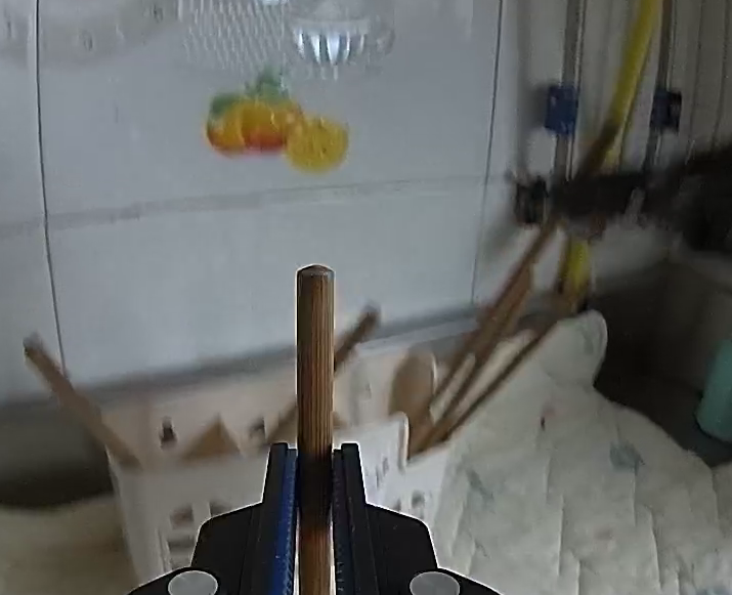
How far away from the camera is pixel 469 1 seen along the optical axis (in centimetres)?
42.6

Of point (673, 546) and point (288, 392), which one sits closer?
point (288, 392)

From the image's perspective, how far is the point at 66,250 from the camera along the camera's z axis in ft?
1.104

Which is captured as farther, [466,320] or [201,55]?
[466,320]

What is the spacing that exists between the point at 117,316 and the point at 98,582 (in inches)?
6.83

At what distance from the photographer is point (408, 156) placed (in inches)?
17.61

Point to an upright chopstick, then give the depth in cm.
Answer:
(312,512), 11.5 cm

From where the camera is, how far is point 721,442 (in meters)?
0.566

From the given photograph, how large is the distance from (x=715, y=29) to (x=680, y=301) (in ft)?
1.035

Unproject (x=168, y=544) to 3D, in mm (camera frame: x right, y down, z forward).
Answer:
(-95, 121, 282)

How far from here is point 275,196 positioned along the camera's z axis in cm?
40.1

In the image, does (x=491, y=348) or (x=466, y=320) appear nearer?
(x=491, y=348)

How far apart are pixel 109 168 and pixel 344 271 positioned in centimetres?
18.6

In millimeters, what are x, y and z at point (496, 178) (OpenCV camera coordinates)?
(107, -97, 502)

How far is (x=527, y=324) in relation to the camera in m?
0.552

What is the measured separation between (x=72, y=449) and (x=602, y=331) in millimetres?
493

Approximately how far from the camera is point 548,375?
1.888 feet

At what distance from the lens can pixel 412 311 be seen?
1.650ft
